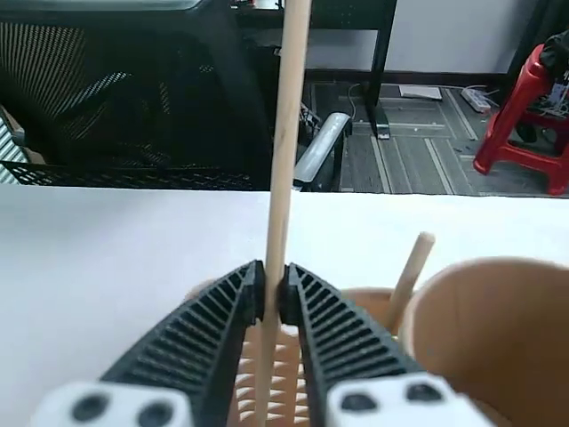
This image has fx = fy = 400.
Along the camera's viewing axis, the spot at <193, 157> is 0.549 metres out.
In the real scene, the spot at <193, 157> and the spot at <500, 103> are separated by 2.000 metres, point to point.
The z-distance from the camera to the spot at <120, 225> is 0.385 metres.
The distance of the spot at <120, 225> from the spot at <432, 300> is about 0.330 metres.
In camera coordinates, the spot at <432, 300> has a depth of 0.131 metres.
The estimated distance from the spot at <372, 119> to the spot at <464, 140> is 0.431 metres.
